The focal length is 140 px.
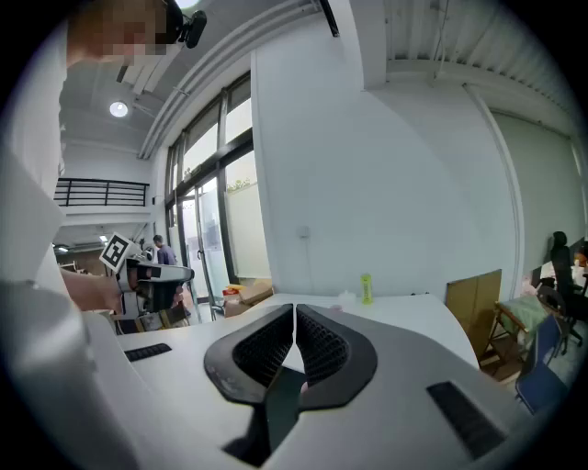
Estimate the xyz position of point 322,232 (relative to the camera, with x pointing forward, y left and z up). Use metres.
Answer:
(0.991, -0.199, 0.017)

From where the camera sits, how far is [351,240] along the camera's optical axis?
3.003 ft

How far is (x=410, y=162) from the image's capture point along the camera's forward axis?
722 mm

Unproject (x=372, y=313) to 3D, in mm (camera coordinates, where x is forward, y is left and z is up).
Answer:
(595, -389, -397)

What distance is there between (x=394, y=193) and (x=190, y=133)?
3.95 m

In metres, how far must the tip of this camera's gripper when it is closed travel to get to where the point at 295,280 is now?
1.03

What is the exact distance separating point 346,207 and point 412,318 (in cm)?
75.0

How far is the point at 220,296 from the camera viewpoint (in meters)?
1.89

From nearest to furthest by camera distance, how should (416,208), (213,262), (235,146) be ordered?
(416,208)
(235,146)
(213,262)

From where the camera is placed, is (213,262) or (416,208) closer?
(416,208)

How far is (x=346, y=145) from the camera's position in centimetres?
88.4

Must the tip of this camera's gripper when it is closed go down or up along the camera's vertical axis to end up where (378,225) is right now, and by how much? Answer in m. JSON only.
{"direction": "up", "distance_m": 0.118}

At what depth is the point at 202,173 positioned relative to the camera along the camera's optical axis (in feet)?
6.08

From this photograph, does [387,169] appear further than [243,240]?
No

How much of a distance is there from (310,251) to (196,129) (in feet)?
11.45

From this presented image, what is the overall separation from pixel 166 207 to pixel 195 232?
1.59 m

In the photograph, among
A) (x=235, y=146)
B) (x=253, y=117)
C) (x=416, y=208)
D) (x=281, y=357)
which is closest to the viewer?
(x=281, y=357)

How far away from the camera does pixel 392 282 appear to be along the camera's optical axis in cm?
80.4

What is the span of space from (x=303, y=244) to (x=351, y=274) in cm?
41.0

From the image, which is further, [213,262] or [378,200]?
[213,262]

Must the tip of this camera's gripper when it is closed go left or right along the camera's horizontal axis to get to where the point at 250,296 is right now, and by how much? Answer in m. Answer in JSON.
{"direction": "left", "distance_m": 0.348}

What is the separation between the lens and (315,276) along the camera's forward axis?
3.365ft

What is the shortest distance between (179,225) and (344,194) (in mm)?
2910

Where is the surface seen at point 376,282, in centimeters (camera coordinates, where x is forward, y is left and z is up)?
(85.1, -55.5, -32.5)

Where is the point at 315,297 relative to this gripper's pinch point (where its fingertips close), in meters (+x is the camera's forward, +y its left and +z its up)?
(0.805, -0.147, -0.384)

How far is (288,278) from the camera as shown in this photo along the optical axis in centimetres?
110.9

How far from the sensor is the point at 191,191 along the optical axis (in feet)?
6.82
